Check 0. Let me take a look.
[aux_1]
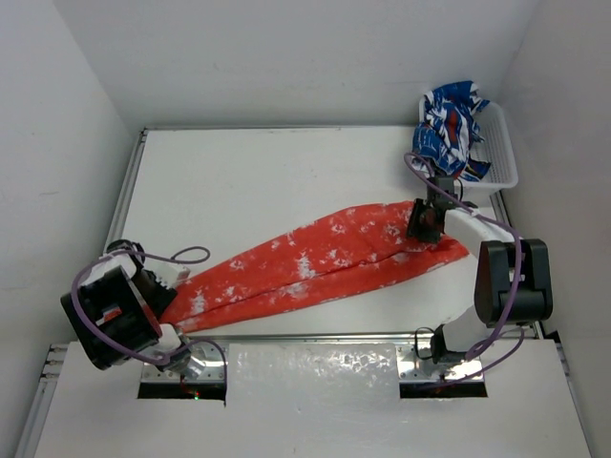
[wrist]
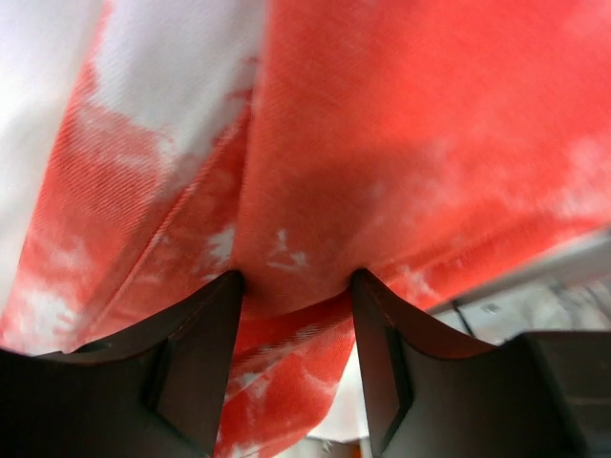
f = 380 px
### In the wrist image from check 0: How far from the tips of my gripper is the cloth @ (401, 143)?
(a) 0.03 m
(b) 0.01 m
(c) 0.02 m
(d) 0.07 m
d

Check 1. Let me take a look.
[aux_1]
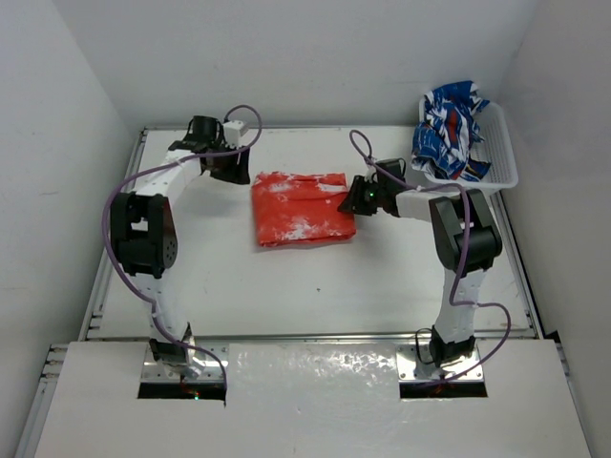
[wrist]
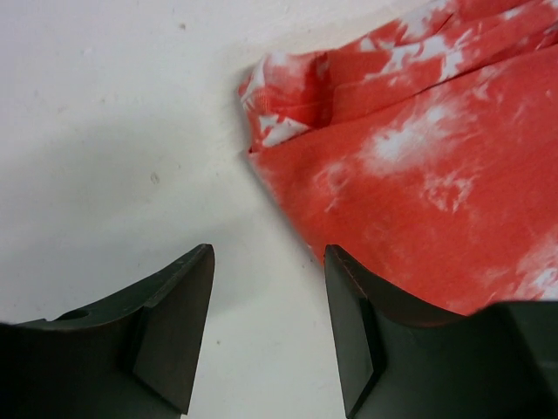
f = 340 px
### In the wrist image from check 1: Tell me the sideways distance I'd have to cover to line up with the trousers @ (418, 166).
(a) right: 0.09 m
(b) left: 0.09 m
a

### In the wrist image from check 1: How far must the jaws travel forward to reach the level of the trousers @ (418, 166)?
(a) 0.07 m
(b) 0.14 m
a

